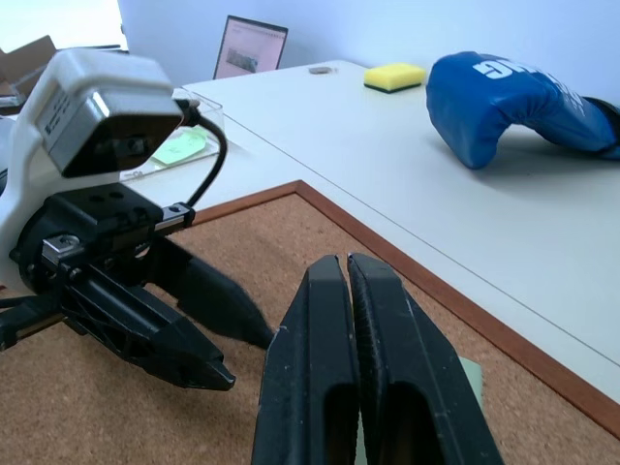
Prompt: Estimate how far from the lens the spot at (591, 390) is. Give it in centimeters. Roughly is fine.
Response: 19 centimeters

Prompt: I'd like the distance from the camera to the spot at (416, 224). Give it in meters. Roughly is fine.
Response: 0.34 meters

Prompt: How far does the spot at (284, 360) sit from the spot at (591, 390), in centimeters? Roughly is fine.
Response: 21 centimeters

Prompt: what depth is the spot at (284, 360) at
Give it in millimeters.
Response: 64 millimeters

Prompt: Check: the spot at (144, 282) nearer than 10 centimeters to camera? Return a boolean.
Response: False

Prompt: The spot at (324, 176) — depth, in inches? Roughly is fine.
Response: 16 inches

